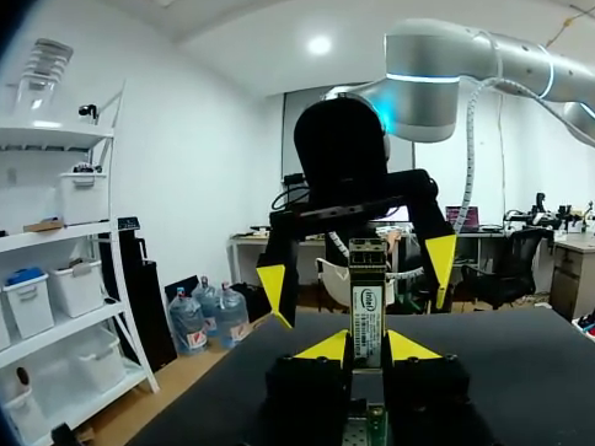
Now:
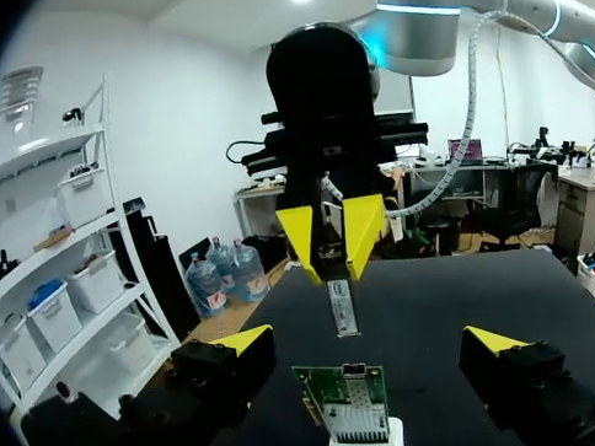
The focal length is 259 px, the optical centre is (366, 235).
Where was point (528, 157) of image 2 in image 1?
[524, 224]
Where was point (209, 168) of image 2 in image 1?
[209, 206]
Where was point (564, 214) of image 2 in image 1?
[559, 279]
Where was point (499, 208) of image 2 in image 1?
[494, 274]
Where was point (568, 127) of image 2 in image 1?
[564, 192]
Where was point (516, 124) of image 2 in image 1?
[514, 191]
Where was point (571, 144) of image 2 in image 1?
[567, 208]
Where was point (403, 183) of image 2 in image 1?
[399, 247]
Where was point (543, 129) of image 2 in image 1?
[540, 195]
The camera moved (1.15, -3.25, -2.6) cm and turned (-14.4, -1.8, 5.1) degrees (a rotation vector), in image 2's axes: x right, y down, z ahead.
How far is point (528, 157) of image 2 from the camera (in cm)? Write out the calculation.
Match in image 1: (524, 224)
Lens distortion: too large to triangulate
Estimated depth ≈ 204.1 cm
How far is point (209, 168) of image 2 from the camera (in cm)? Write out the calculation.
Match in image 1: (209, 206)
Lens distortion: too large to triangulate
Estimated depth ≈ 216.0 cm
